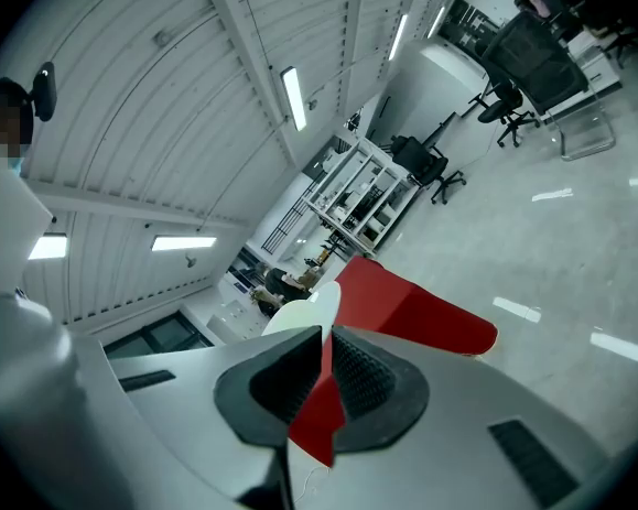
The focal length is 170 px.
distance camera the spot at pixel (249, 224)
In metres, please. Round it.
About 3.9 m.
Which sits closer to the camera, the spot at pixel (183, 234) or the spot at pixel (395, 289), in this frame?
The spot at pixel (395, 289).
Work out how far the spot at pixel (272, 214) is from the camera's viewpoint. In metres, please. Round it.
About 6.3 m.
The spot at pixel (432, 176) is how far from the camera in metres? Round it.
About 1.9 m.
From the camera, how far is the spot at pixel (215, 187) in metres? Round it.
About 2.3 m.
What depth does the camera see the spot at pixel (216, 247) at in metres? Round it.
About 3.5 m.
